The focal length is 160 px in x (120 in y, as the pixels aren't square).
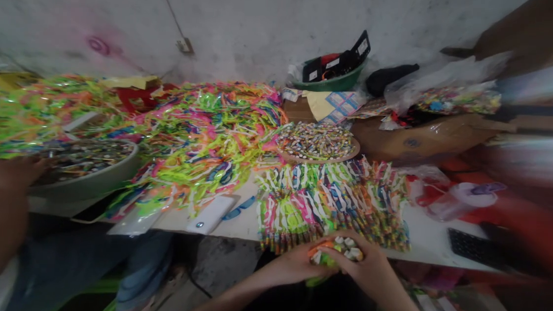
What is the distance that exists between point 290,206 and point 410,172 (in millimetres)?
600

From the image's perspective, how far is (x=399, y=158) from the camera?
0.566 metres

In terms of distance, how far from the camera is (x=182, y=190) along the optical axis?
634 millimetres

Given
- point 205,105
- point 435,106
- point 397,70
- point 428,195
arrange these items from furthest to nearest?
1. point 205,105
2. point 397,70
3. point 428,195
4. point 435,106

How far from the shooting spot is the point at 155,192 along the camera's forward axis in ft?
1.996

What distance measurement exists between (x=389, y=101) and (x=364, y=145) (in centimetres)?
25.0

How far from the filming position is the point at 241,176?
673 millimetres

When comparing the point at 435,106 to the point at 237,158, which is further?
the point at 237,158

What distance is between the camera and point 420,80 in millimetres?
487

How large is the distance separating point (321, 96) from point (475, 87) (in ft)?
1.650

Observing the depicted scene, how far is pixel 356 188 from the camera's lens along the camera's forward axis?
0.461 m

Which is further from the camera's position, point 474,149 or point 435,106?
point 474,149

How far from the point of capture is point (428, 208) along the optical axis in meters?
0.451

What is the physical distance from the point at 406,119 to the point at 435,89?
0.518 ft

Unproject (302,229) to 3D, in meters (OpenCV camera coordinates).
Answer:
(0.071, 0.263, 0.395)

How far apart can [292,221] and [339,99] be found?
71.1 cm

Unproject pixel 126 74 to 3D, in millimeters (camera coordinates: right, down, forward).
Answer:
(-845, -609, 1051)

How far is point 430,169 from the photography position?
2.097 feet

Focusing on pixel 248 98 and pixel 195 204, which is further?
pixel 248 98

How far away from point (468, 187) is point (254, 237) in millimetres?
632

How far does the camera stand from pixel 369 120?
0.687 meters

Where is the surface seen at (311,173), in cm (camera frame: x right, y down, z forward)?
(13.5, 9.2, 57.9)

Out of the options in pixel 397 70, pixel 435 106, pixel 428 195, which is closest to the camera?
pixel 435 106
